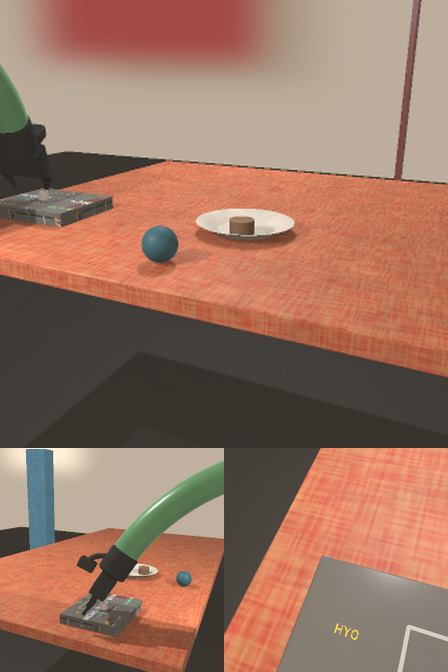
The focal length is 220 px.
1. Okay, how far behind pixel x=420, y=635 does pixel x=271, y=590 sit?
about 41 mm
2. i need the depth for pixel x=345, y=505
about 172 mm
3. Pixel x=296, y=496 from pixel x=441, y=644, distance?
about 140 mm
4. Depth to pixel x=441, y=644, please.
about 102 mm
5. Determine whether pixel x=326, y=623 or pixel x=370, y=454 is closer to the camera.
pixel x=326, y=623
6. 240 mm: is pixel x=296, y=496 farther than that from the camera?
nope
7. distance from pixel x=326, y=623 to pixel x=345, y=505?
about 97 mm
